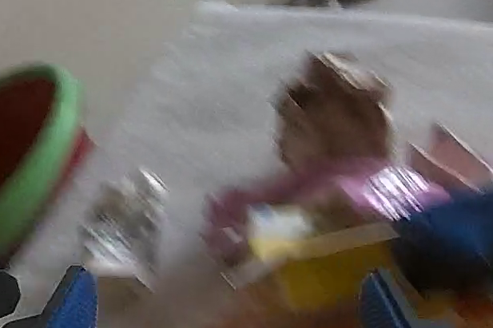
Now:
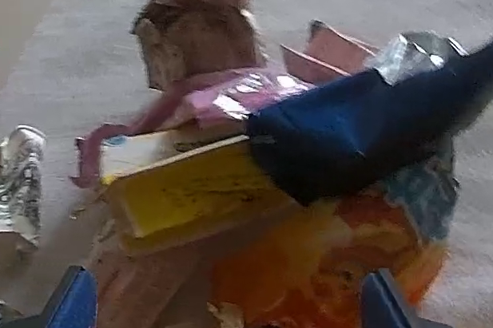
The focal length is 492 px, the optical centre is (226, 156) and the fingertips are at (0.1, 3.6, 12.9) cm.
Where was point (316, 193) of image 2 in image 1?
[433, 285]
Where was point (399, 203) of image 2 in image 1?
out of view
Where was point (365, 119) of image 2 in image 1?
[492, 232]
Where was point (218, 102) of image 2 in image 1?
[364, 192]
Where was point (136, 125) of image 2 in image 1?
[263, 193]
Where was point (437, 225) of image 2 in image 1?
out of view
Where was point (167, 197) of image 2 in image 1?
[317, 277]
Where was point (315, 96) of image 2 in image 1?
[452, 206]
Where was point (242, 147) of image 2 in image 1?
[391, 243]
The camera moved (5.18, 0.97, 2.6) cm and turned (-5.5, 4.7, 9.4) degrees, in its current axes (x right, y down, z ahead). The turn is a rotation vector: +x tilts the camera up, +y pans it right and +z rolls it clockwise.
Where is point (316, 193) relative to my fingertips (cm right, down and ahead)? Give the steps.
In image 1: (433, 285)
Lens distortion: too large to triangulate
Depth ≈ 19.3 cm
Right of the camera = (x - centre x) × depth / focal length = (316 - 226) × 19.3 / 492 = 3.5 cm
Down from the camera = (y - centre y) × depth / focal length = (193 - 156) × 19.3 / 492 = 1.5 cm
From the fingertips = (right, down, depth) - fingertips = (3.5, 1.5, 19.3) - (0.1, 3.6, 12.9) = (3.4, -2.1, 6.4) cm
Would closing now pinch that exact spot? no
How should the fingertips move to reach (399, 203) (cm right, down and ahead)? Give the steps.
In image 1: out of view, so can't triangulate
Depth ≈ 17.9 cm
Right of the camera ≈ 6.6 cm
Down from the camera ≈ 1.8 cm
From the fingertips = (right, down, depth) - fingertips = (6.6, 1.8, 17.9) - (0.1, 3.6, 12.9) = (6.5, -1.8, 5.0) cm
Would closing now pinch that exact spot? no
